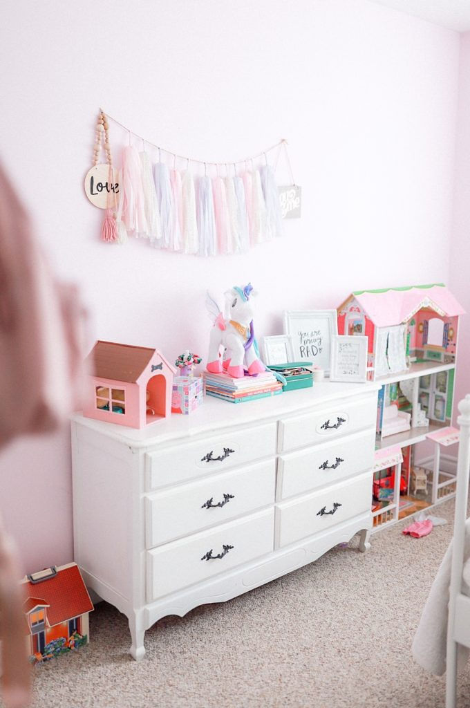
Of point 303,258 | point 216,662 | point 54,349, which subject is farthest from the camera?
point 303,258

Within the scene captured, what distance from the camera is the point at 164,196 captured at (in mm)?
2387

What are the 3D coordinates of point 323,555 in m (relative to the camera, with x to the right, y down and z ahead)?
(0.38, 0.87, 2.83)

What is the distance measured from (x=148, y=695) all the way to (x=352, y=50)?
9.21 feet

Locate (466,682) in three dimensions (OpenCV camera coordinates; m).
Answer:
(0.72, 1.02, 2.04)

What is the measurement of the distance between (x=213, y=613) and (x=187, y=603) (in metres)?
0.22

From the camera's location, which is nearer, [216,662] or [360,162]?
[216,662]

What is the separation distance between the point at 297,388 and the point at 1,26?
163 centimetres

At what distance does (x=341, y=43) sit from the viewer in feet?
9.88

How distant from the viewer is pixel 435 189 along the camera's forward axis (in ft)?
12.1

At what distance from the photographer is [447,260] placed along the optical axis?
3.86 m

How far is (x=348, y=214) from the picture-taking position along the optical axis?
321 cm

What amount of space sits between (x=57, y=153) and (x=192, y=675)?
5.66 ft

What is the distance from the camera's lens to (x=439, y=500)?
11.2ft

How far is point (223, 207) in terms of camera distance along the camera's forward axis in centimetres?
258

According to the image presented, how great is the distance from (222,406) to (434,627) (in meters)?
1.00

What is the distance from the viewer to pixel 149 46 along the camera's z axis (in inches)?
91.5

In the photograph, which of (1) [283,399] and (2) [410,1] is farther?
(2) [410,1]

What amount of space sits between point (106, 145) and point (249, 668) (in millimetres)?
1790

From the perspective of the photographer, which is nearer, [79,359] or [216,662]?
[79,359]

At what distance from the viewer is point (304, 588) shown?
2.56 metres

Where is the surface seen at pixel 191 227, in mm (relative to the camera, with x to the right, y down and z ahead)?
(-165, -484, 2492)

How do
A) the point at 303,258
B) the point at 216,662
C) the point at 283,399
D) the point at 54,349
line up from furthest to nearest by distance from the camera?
the point at 303,258 > the point at 283,399 > the point at 216,662 > the point at 54,349
